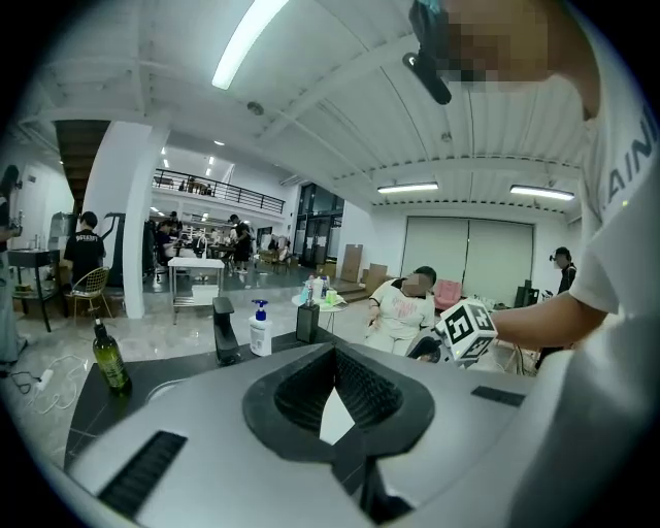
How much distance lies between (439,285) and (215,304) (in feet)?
14.53

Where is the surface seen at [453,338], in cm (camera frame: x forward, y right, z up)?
(22.9, 22.1, -13.4)

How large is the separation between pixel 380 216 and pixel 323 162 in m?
2.59

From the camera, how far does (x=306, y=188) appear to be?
582.5 cm

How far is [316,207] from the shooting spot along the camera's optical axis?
19.273ft

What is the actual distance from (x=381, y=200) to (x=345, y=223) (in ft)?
5.03

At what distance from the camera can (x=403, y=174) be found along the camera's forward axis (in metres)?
2.47

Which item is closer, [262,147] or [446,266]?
[262,147]

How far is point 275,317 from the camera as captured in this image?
7.675ft

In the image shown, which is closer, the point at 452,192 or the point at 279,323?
the point at 279,323

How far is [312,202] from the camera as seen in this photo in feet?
19.04

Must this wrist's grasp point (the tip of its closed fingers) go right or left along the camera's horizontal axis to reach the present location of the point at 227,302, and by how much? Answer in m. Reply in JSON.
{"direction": "left", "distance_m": 0.271}

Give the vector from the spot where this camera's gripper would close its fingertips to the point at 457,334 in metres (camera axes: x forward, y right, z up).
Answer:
(0.115, 0.217, -0.071)

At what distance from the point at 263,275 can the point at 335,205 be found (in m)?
3.52

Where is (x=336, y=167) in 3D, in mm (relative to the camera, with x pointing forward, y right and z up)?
(2876, 82, 2012)

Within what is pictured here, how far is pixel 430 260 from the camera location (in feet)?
12.67

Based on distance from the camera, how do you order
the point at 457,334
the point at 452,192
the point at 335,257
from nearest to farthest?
the point at 457,334 < the point at 452,192 < the point at 335,257

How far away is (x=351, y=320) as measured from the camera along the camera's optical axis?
2.82 metres

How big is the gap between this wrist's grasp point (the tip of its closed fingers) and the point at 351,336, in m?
2.37

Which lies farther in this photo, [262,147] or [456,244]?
[456,244]

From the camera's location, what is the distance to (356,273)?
5068 millimetres

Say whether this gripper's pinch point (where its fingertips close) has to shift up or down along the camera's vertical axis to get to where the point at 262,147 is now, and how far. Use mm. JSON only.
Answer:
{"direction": "up", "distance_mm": 2031}

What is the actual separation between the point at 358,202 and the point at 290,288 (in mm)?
2949

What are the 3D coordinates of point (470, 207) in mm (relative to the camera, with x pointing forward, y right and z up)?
(3041, 3479, 1470)

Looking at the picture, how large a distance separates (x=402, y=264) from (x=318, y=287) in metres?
3.74

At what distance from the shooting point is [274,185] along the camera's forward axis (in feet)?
18.34

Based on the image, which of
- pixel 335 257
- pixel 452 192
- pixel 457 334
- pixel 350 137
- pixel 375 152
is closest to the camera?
pixel 457 334
